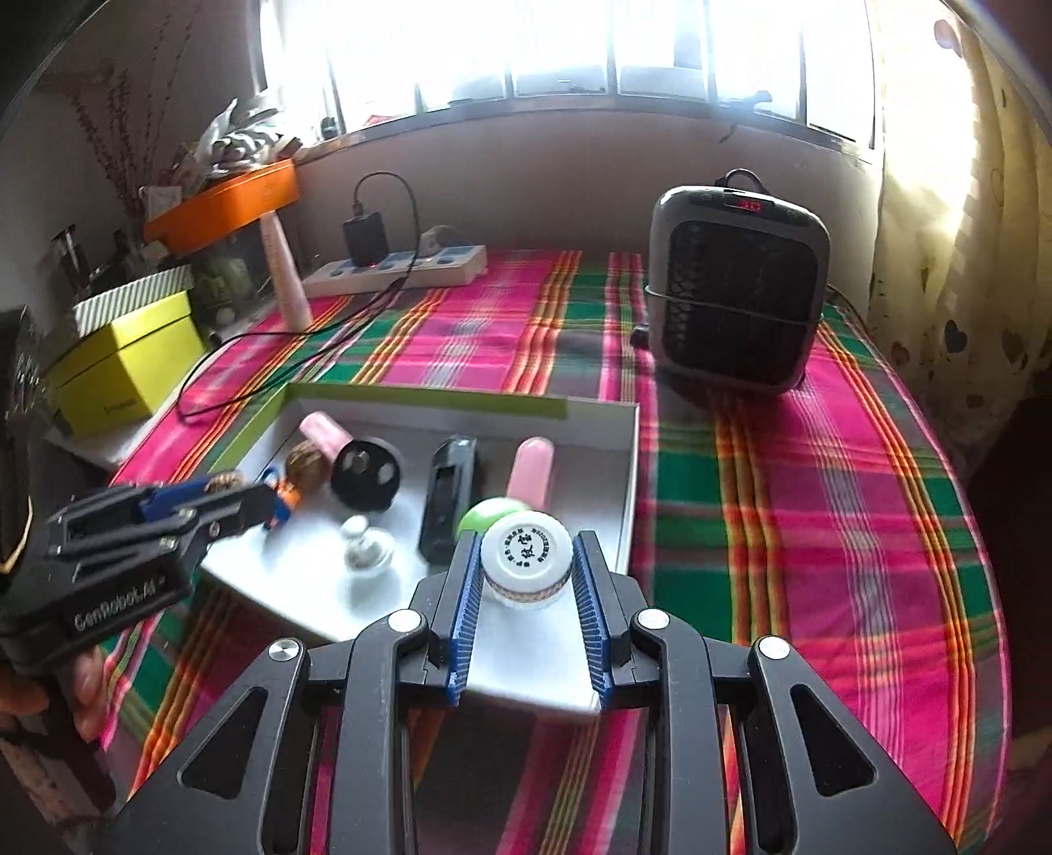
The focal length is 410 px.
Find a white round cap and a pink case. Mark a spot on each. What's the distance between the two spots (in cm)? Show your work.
White round cap: pixel (527, 550), depth ≈ 11.1 cm
Pink case: pixel (531, 470), depth ≈ 18.9 cm
Difference in the image plane ≈ 1.7 cm
Depth difference = 18.9 − 11.1 = 7.8 cm
Straight-line distance = √(difference in the image plane² + depth difference²) = √(1.7² + 7.8²) = 8.0 cm
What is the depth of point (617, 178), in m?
0.450
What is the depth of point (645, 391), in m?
0.265
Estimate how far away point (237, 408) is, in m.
0.308
